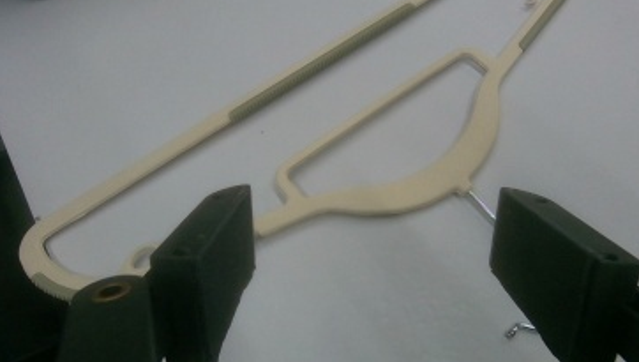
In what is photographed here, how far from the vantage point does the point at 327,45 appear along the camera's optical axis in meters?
0.26

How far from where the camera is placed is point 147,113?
0.832 feet

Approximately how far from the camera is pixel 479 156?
8.19 inches

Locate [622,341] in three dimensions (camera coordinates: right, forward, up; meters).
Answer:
(0.055, 0.066, -0.029)

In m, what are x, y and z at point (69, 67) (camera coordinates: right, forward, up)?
(-0.178, 0.281, 0.081)

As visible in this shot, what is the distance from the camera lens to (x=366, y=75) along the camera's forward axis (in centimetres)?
24.8

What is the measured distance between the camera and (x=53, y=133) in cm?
25.4

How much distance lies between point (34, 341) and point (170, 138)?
0.13 metres

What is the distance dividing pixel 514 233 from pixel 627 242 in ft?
0.47

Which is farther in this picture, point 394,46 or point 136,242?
point 394,46

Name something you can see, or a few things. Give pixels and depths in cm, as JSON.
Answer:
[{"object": "curved shoulder", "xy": [424, 179], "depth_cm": 20.6}]

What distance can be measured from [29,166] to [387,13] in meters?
0.26

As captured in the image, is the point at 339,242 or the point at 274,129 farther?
the point at 274,129

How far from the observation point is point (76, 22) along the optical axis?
305 millimetres

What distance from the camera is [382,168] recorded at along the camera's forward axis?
0.708 feet

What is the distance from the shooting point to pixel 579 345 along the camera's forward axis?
6.9cm

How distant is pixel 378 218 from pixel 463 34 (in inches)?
5.76

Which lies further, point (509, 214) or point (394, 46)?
point (394, 46)
